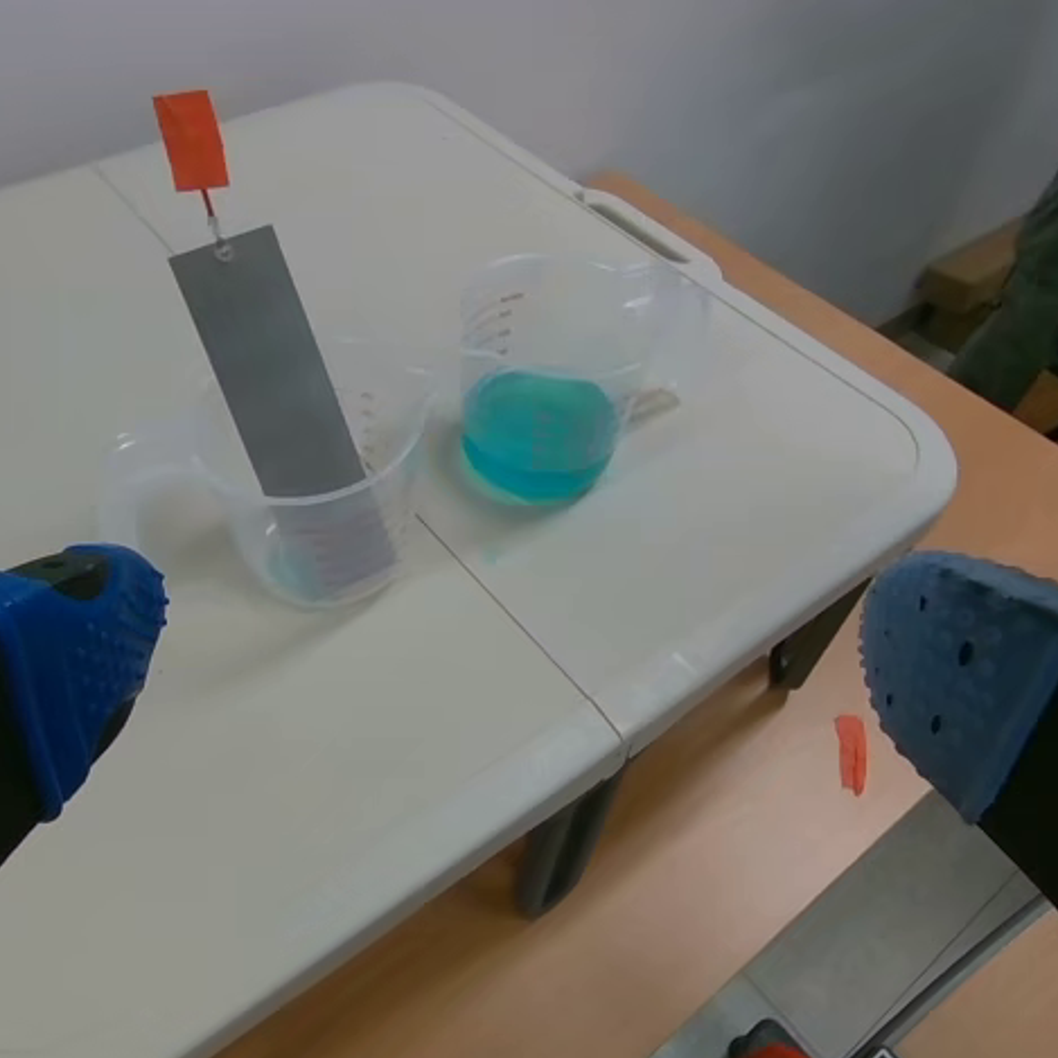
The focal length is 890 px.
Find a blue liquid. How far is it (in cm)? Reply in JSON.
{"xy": [542, 434], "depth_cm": 41.0}
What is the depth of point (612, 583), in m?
0.406
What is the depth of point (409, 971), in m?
0.512
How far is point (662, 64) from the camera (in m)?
1.024
